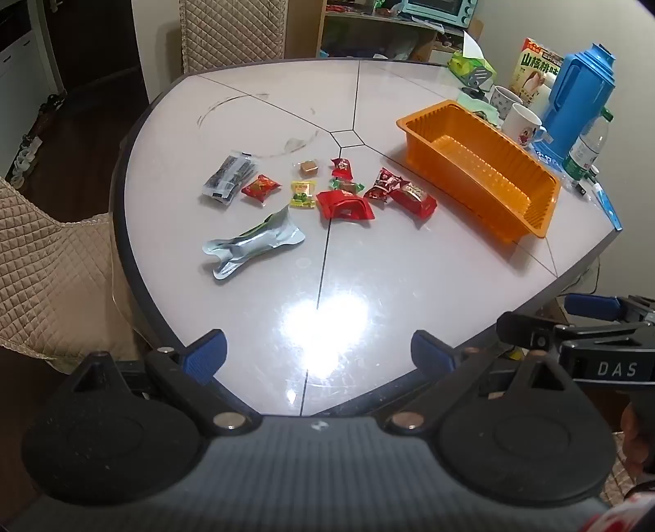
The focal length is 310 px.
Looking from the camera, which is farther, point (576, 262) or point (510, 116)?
point (510, 116)

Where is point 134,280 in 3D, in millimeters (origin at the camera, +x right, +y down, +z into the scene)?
(-216, 26, 310)

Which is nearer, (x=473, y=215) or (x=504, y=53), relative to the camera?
(x=473, y=215)

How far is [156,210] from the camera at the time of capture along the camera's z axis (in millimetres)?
365

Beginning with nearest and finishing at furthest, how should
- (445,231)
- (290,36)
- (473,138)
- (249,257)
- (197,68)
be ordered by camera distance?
(249,257) → (445,231) → (473,138) → (197,68) → (290,36)

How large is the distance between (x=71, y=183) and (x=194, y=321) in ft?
5.73

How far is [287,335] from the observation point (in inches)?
11.88

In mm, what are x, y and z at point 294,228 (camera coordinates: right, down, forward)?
(-30, -36, 366)

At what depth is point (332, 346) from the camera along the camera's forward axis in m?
0.30

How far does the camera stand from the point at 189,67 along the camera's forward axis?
1005mm

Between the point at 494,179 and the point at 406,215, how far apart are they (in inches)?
9.26

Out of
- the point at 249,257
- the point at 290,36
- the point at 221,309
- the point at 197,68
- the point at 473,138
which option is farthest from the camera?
the point at 290,36

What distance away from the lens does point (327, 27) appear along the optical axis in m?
1.25

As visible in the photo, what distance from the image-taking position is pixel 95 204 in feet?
4.14

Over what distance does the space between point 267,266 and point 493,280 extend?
29.8 cm

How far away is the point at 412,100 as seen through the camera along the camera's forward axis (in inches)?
24.06

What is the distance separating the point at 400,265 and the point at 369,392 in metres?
0.16

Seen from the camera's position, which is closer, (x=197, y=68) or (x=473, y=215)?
(x=473, y=215)

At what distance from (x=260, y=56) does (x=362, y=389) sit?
52.12 inches

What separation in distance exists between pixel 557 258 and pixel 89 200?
1.88 metres

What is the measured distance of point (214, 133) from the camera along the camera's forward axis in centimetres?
46.1

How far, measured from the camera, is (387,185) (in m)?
0.40

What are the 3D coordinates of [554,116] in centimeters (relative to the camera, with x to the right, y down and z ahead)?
(57.3, -34.6, 51.6)
